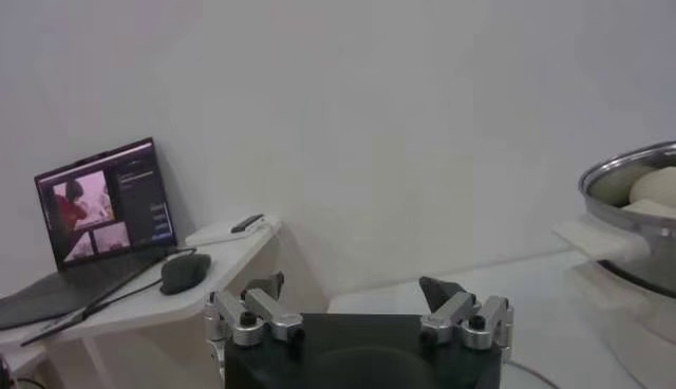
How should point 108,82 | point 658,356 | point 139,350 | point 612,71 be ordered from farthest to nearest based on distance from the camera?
point 139,350 → point 108,82 → point 612,71 → point 658,356

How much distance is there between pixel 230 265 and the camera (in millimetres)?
563

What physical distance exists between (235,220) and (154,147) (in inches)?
9.72

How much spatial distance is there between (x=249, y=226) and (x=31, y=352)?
35.41 inches

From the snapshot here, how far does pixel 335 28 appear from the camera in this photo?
0.663 metres

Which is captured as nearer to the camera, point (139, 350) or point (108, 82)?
point (108, 82)

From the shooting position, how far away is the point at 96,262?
2.729ft

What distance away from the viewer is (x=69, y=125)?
0.826 m

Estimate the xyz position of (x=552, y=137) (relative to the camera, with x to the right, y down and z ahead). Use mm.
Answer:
(393, -107, 636)

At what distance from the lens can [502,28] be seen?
611 mm

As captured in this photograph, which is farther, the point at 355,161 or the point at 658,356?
the point at 355,161

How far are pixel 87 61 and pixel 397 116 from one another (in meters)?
0.710

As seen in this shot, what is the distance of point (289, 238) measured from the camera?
77.9cm

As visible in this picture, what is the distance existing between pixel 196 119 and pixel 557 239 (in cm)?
78.3

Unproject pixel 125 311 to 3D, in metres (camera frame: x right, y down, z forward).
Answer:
(-0.314, 0.168, 0.504)

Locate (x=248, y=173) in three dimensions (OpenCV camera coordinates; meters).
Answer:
(-0.200, -0.048, 0.764)

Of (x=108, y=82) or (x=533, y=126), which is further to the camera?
(x=108, y=82)

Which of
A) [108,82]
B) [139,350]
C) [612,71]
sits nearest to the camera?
[612,71]

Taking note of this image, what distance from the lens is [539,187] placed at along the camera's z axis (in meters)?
0.658

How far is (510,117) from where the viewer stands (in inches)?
25.23

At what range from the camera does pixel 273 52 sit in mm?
696

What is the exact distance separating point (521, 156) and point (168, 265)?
25.27 inches

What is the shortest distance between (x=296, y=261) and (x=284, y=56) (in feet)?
1.436
